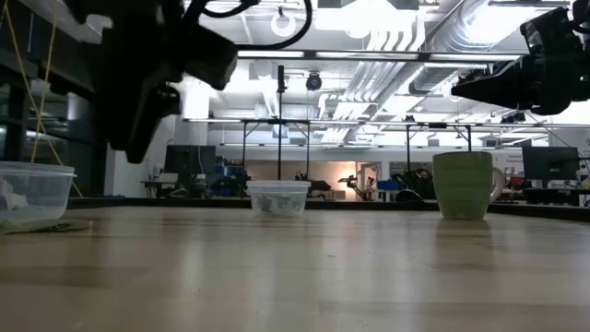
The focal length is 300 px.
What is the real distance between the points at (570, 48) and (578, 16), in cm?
3.9
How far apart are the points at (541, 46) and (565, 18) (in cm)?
3.9
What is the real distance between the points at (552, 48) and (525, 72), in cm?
3.7
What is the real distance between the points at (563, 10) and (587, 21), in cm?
2.7
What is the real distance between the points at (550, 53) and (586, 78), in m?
0.050
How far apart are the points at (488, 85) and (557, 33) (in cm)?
8.4
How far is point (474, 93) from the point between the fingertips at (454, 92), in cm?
2.6
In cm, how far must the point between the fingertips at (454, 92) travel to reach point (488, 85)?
4.2
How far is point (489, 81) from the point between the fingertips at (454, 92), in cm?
4.4
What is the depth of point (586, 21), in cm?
33.3
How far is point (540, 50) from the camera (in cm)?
37.9
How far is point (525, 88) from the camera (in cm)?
37.4
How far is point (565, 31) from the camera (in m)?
0.341
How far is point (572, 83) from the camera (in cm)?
31.5
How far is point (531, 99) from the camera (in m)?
0.375
